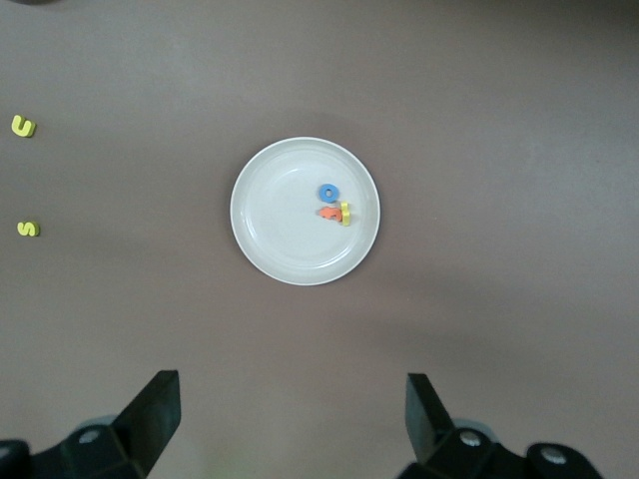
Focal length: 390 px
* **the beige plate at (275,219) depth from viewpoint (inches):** 21.0
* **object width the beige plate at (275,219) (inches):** 7.9
